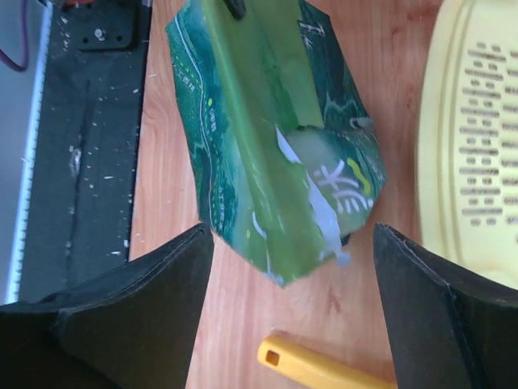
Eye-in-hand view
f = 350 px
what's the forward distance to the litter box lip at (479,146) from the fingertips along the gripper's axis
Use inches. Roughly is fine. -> 3 inches
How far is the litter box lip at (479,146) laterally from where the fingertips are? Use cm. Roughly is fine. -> 13 centimetres right
